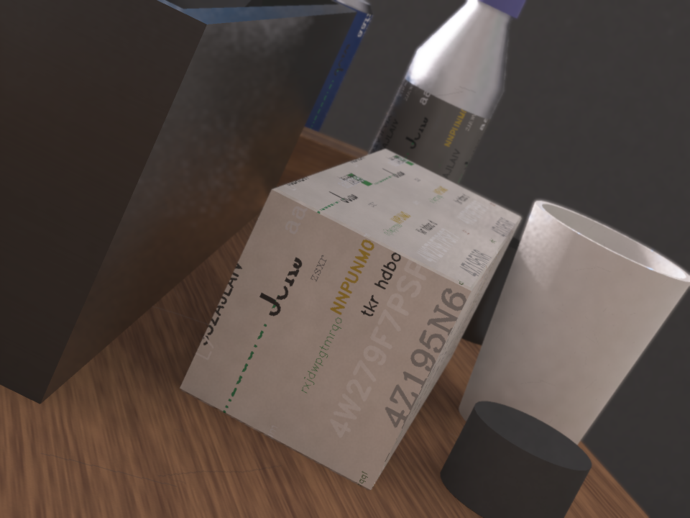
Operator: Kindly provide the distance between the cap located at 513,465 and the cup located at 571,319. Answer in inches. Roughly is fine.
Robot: Roughly 4 in in a straight line.
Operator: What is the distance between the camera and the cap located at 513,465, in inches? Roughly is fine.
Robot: 19 in from the camera.
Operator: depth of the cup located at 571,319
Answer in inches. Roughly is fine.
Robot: I'd say 22 in.
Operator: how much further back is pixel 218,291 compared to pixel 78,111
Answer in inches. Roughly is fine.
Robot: Looks like 8 in.
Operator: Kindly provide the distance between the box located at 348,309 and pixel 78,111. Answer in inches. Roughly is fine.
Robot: ~4 in
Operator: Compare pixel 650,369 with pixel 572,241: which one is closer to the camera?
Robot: Pretty sure it's pixel 572,241.
